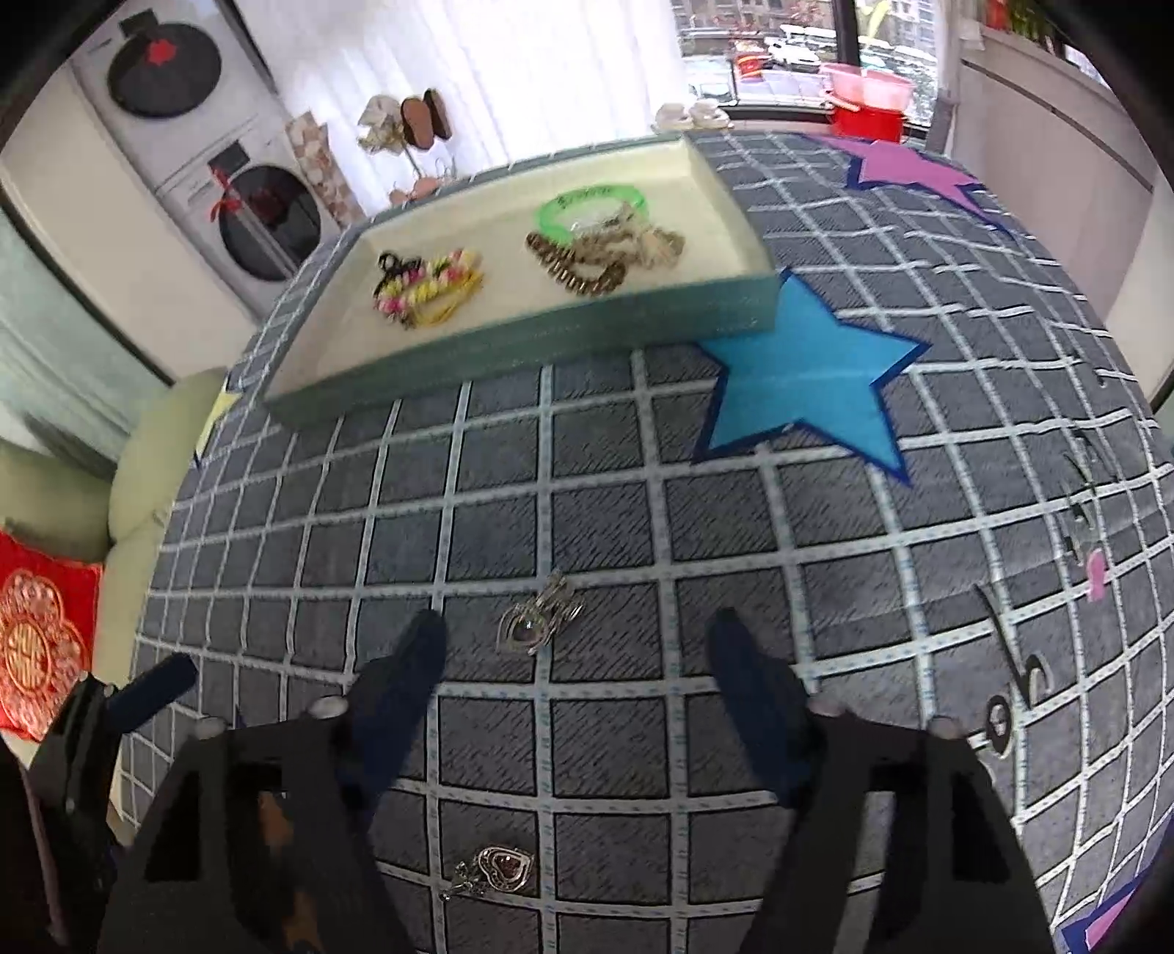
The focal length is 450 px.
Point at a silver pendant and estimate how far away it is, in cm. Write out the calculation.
Location: (536, 621)
Edges: (500, 651), (571, 587)
Size in the image = √((571 − 500)² + (651 − 587)²) = 96 px
Physical size ≈ 3.4 cm
Distance from the camera = focal length × physical size ÷ size in the image = 450 × 3.4 ÷ 96 = 15.9 cm
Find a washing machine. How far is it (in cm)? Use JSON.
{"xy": [271, 213], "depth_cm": 110.7}
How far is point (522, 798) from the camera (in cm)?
12.4
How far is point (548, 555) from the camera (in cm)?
16.3
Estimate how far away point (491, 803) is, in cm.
12.5
